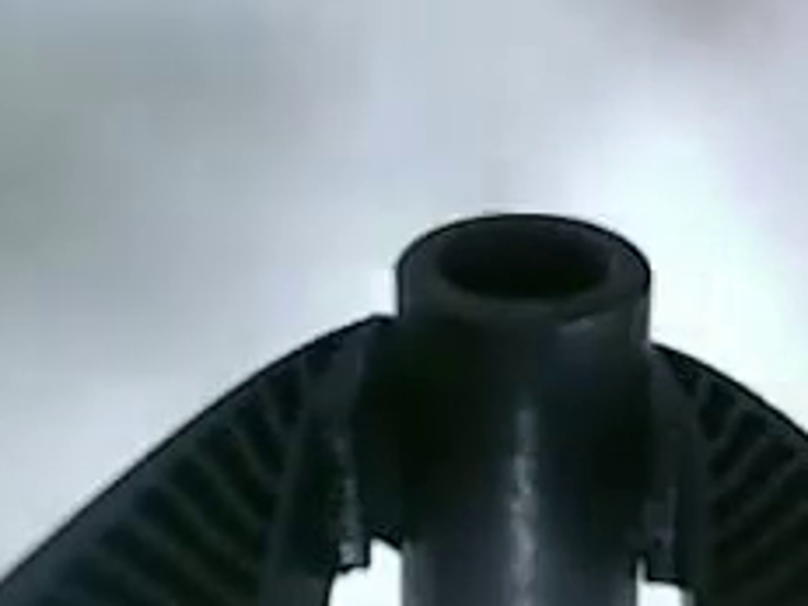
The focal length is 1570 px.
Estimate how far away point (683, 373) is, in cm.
13.2
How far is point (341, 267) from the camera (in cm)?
15.8
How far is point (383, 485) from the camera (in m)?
0.13
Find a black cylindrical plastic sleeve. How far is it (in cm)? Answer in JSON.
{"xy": [519, 404], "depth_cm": 12.1}
